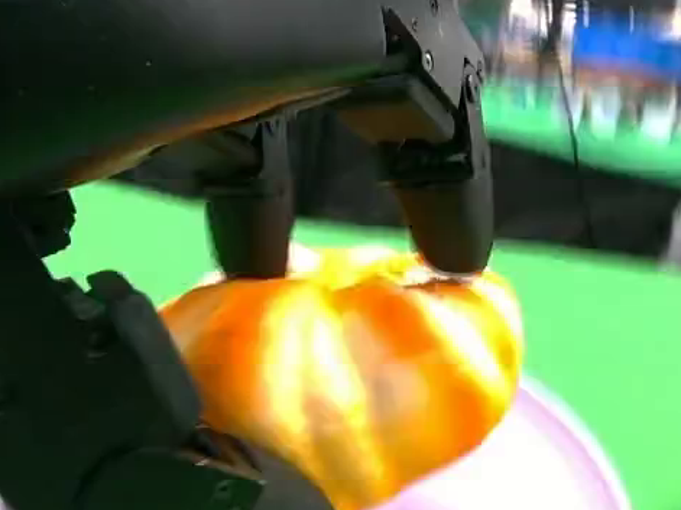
For the log: distance between point <321, 142> and point <528, 346> (inches)? Roughly is fine.
Answer: 23 in
Need depth of point <145, 266> from the camera. Report lengths in inches. Roughly is fine.
Answer: 15 in
How far does the camera sit from point <524, 139> (inches)? Roughly is fine.
Answer: 35 in
Looking at this photo, what's the depth of point <120, 224> (inches)? Roughly is fine.
Answer: 18 in
Roughly how far is point <145, 266> from point <632, 26> in the actual scene (inches)? Roughly is fine.
Answer: 35 in
How far away does point <632, 26> sit from the point where this was shot (inches)? Roughly is fine.
Answer: 35 in
Give me the depth of point <528, 346>. Report lengths in inches. Roughly is fine.
Answer: 14 in
